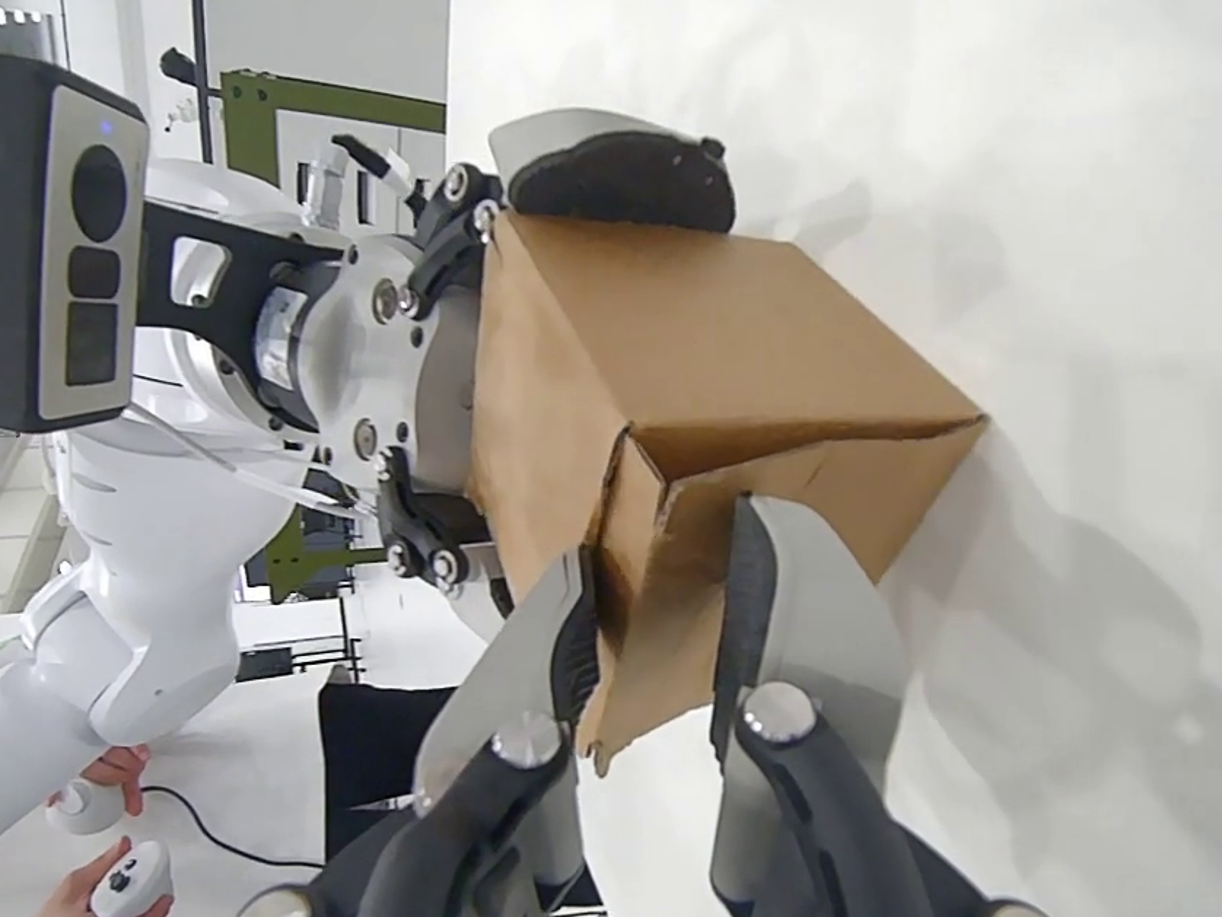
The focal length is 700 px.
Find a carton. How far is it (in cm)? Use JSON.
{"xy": [707, 353], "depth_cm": 12.8}
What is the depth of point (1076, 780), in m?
0.128
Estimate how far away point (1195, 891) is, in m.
0.110
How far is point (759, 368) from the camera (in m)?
0.129
